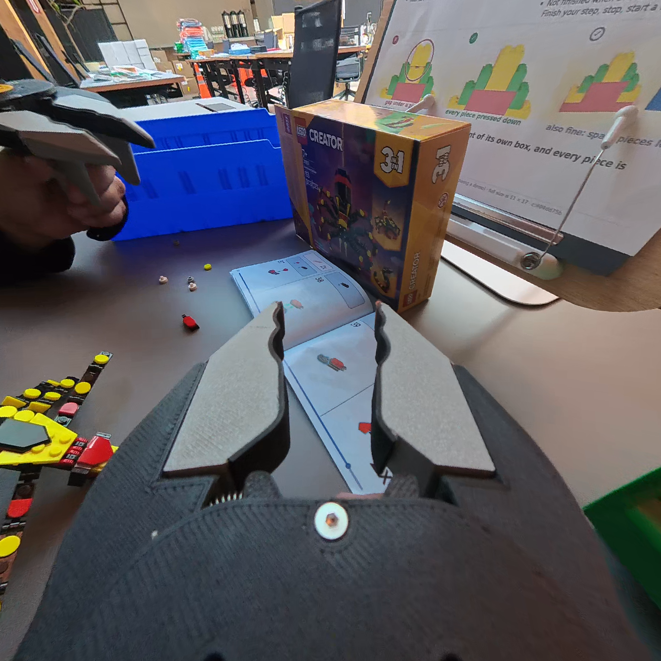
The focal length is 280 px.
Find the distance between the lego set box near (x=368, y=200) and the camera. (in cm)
21.6 cm
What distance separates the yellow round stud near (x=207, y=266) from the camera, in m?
0.331 m
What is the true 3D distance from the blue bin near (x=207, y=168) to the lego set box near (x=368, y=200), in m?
0.235 m
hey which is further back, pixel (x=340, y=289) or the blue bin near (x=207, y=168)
the blue bin near (x=207, y=168)
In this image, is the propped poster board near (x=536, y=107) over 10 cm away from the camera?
yes
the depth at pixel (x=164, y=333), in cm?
26.1 cm
